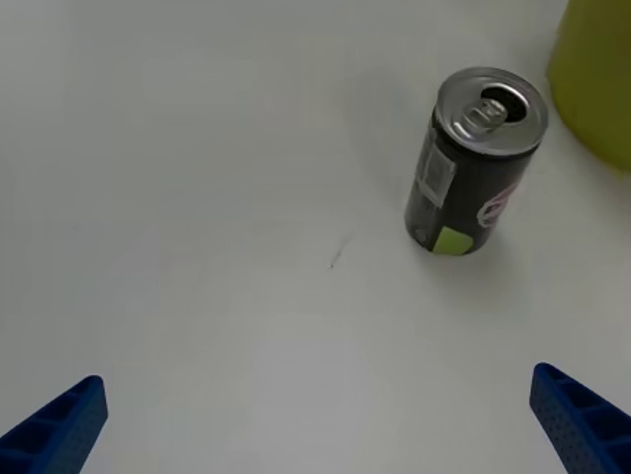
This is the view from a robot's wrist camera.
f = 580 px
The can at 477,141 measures 48 millimetres across.
